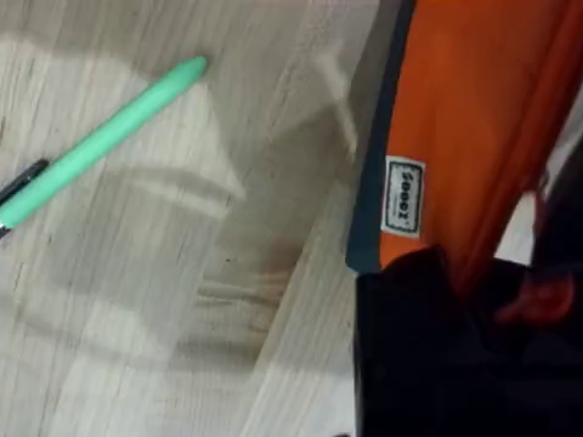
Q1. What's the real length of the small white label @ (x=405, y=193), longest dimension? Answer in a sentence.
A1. Measured along its longest side, the small white label @ (x=405, y=193) is about 35 mm.

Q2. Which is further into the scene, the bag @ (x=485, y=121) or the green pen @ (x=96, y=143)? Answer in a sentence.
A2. As for the bag @ (x=485, y=121) and the green pen @ (x=96, y=143), the farther away is the green pen.

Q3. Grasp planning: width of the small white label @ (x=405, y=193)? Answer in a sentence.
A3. The small white label @ (x=405, y=193) measures 17 mm across.

